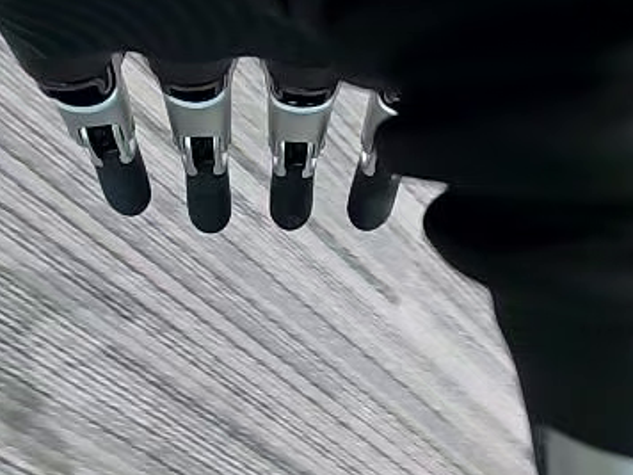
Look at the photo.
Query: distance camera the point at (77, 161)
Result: 35.5 cm
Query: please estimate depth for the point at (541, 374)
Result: 6.7 cm
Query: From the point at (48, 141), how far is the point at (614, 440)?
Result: 35.6 cm
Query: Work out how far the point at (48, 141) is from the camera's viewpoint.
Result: 34.6 cm
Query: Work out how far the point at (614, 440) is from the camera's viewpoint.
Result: 6.3 cm
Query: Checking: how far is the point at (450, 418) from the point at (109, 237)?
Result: 34.7 cm
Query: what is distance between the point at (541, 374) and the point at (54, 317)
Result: 30.8 cm
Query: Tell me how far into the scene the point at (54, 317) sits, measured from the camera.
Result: 31.4 cm
